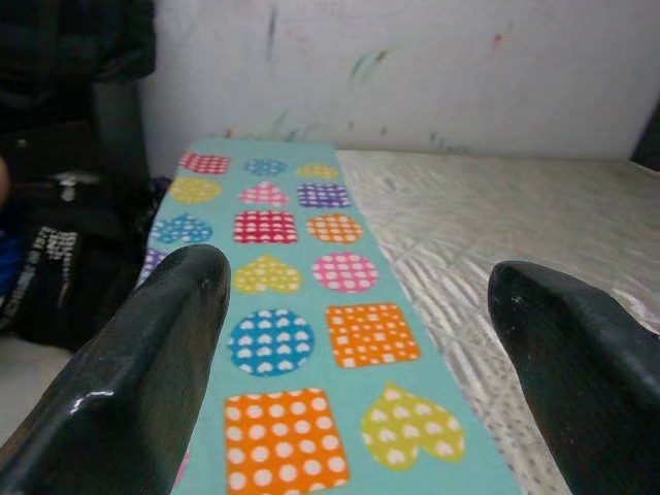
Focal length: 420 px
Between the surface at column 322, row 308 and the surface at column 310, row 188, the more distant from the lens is the surface at column 310, row 188.
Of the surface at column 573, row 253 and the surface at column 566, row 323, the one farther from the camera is the surface at column 573, row 253.
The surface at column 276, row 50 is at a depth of 123.8 cm.
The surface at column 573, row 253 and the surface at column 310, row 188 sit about 63.6 cm from each other.
